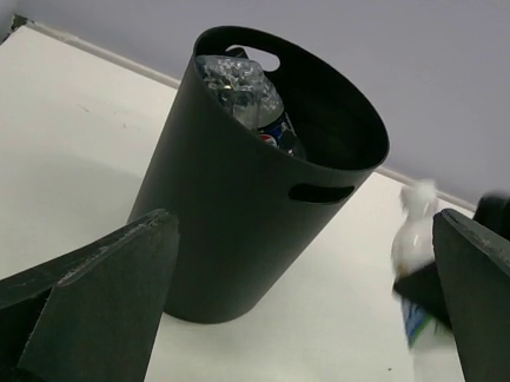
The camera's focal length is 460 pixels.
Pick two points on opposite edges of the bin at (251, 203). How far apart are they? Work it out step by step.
True span ≈ 16.4 cm
Opposite edges: (169, 117), (309, 242)
Span in pixels = √((309 − 169)² + (242 − 117)²) = 188 px
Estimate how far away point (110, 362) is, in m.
0.103
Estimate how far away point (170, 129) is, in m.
0.386
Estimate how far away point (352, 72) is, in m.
0.795
